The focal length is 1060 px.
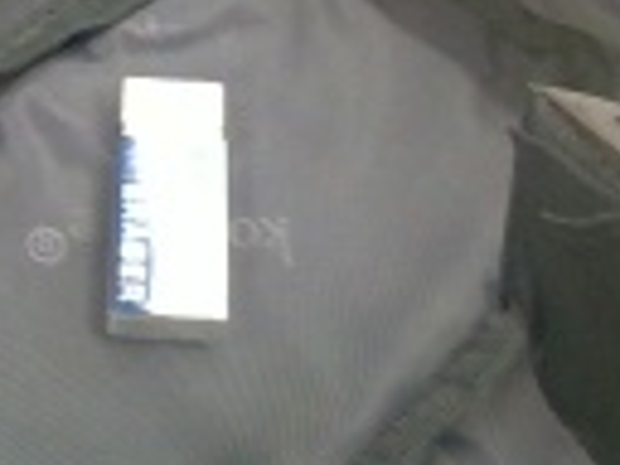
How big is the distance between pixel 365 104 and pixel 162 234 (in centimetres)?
4.8

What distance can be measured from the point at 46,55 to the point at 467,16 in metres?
0.078

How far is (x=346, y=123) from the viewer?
0.622ft

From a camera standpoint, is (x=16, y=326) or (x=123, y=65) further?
(x=123, y=65)

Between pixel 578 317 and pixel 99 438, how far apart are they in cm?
8.9

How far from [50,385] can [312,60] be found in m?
0.076

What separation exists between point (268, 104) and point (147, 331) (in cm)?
4.9

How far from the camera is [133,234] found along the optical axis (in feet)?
0.542

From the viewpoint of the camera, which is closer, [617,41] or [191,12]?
[617,41]

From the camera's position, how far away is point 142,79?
0.177 meters

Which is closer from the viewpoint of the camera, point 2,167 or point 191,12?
point 2,167

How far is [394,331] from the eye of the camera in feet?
0.564

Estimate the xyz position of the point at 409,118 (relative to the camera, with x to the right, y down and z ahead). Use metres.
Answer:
(0.017, -0.020, 0.191)

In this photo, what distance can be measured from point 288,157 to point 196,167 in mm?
20

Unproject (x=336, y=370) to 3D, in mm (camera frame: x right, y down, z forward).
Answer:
(3, 21, 168)

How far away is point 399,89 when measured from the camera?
0.635ft

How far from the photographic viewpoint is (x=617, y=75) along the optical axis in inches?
6.85

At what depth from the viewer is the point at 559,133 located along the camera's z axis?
0.097 m

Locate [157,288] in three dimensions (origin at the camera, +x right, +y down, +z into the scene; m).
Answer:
(-0.024, 0.009, 0.163)

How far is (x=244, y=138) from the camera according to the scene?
0.611 ft

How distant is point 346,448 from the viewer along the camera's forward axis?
0.529 feet
